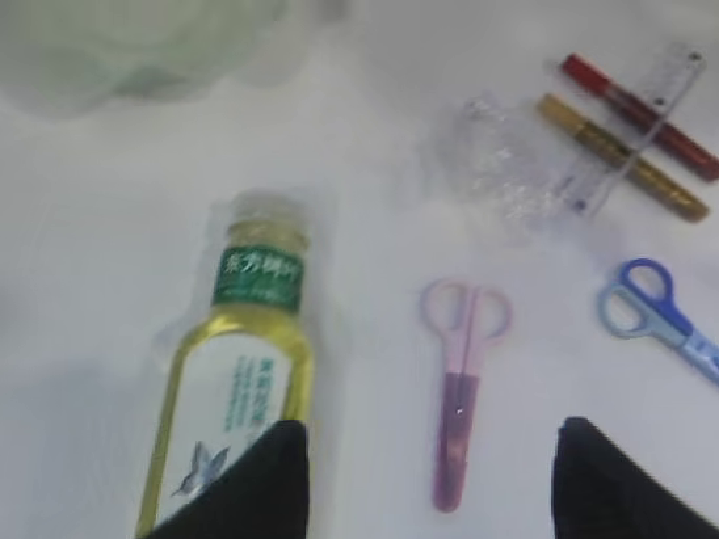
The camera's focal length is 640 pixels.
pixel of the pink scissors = 459,379
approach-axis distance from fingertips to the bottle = 13.9 cm.
